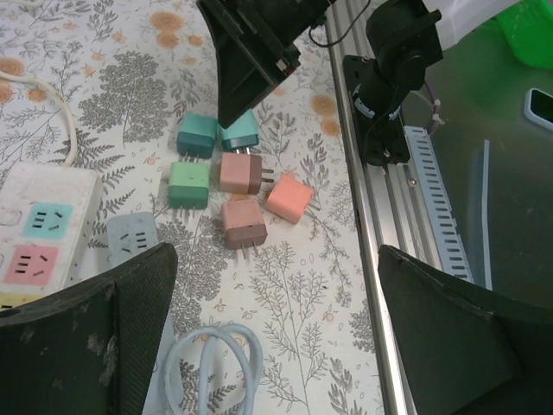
distance from camera to the point at 366,186 (cm)?
43.6
The point at 199,117 — depth (cm)?
39.9
Depth estimate for the point at 276,193, please. (in cm)
37.0
From the camera's point of view, is the point at 386,78 or the point at 291,356 farther away?
point at 386,78
Quick one: depth of the point at 372,335 (cm)?
34.7
